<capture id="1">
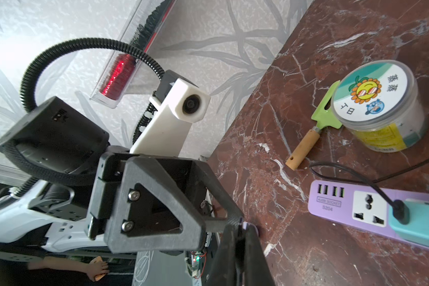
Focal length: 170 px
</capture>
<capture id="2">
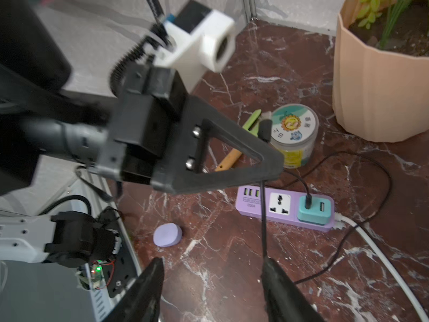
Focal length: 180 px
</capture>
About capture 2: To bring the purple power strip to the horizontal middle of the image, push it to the left.
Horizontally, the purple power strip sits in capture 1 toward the right.
